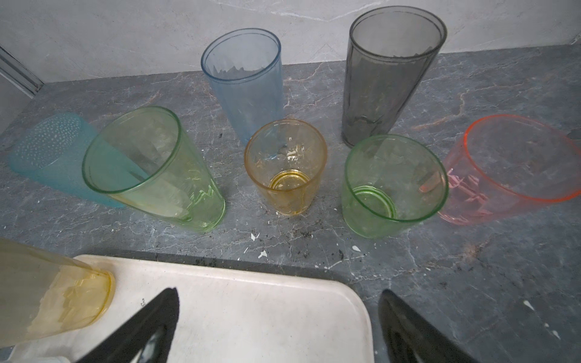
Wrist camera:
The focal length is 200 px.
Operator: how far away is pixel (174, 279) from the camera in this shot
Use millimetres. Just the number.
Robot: 247
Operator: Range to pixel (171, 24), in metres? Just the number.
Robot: 0.394
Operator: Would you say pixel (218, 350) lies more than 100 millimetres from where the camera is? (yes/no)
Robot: yes
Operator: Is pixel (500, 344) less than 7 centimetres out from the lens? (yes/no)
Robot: no
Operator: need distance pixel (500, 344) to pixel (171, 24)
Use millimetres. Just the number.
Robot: 627
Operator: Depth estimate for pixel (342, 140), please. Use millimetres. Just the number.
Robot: 310
